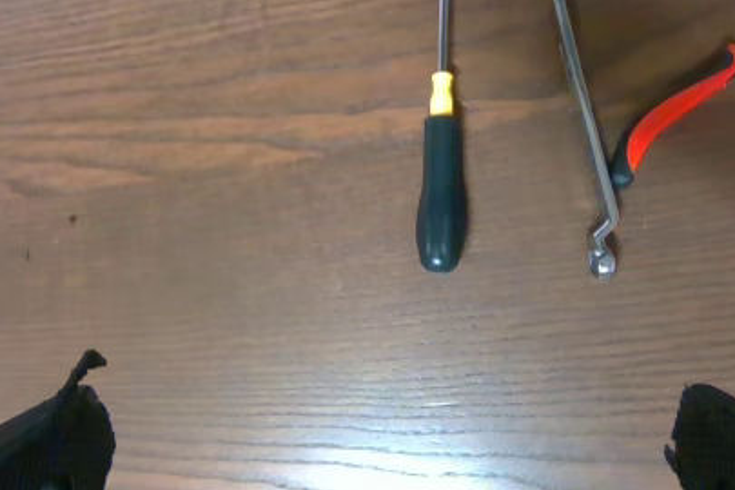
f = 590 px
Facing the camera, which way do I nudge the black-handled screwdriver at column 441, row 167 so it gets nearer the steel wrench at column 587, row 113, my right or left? left
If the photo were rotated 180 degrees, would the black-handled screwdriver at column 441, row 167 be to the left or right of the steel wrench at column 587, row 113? right
